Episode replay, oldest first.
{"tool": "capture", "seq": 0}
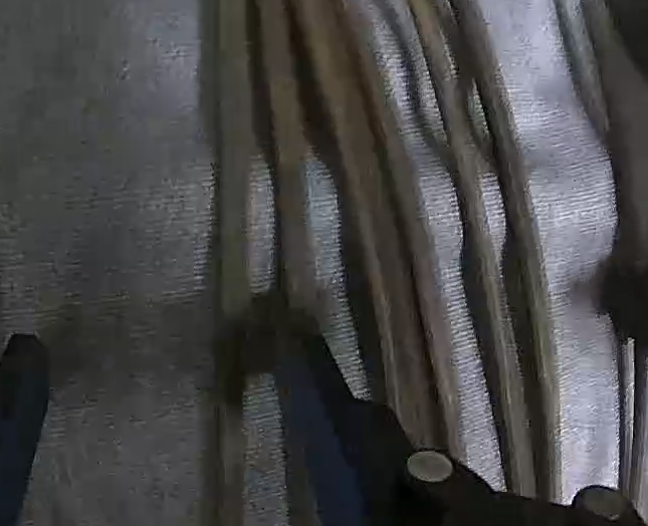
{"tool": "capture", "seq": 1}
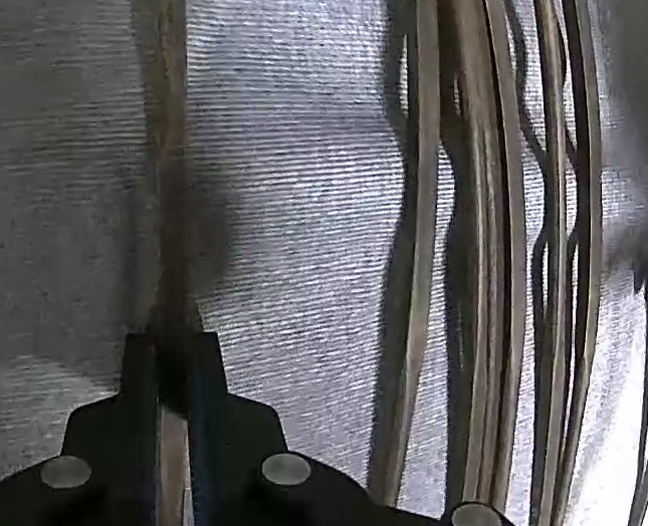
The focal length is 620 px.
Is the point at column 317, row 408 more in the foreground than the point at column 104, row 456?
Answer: No.
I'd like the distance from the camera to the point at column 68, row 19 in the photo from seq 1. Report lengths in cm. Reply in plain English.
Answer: 8.8 centimeters or so.
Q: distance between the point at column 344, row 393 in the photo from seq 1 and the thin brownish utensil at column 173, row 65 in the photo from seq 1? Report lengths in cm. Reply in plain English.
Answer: Close to 7.5 centimeters.
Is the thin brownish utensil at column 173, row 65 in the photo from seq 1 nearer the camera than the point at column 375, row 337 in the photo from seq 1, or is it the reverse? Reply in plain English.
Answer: The thin brownish utensil at column 173, row 65 in the photo from seq 1 is closer to the camera.
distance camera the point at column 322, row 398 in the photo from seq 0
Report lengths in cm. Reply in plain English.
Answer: The point at column 322, row 398 in the photo from seq 0 sits about 10.5 centimeters away.
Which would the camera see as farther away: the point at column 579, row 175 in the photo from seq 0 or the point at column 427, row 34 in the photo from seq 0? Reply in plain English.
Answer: It's the point at column 579, row 175 in the photo from seq 0.
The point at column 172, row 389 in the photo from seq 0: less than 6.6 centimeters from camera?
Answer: No.
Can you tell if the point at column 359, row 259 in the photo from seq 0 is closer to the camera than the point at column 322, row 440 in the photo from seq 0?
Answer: No.
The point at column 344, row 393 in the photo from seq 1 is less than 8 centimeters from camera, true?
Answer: No.
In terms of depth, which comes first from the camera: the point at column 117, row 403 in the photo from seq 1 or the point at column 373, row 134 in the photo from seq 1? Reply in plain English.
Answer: I'd say the point at column 117, row 403 in the photo from seq 1.
